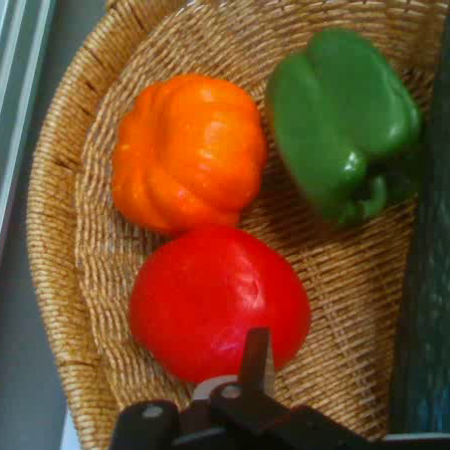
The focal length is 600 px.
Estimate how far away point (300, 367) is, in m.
0.294
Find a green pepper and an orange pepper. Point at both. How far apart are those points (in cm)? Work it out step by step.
Green pepper: at (344, 118), depth ≈ 25.9 cm
Orange pepper: at (189, 153), depth ≈ 27.2 cm
Offset across the image ≈ 7.0 cm
Depth offset = 27.2 - 25.9 = 1.3 cm
Distance = √(offset across the image² + depth offset²) = √(7.0² + 1.3²) = 7.1 cm
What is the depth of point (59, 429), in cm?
34.6
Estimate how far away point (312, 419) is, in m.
0.115
